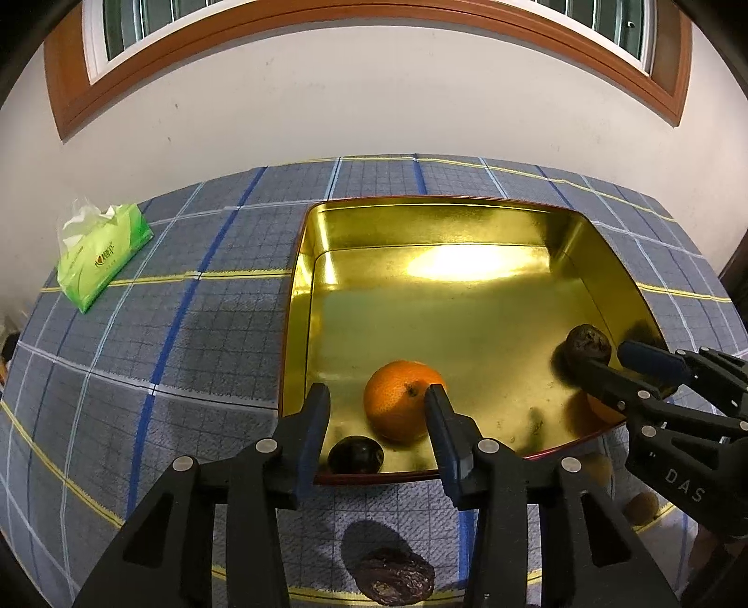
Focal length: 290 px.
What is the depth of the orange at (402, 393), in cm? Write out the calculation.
True size: about 4.0 cm
Endpoints: (383, 437), (416, 362)
Size in the image = sqrt((416 - 383)^2 + (437 - 362)^2) = 82 px
Distance = focal length * true size / size in the image = 290 * 4.0 / 82 = 14.1 cm
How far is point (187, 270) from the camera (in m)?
0.23
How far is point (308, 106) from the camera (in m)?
0.39
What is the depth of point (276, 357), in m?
0.18
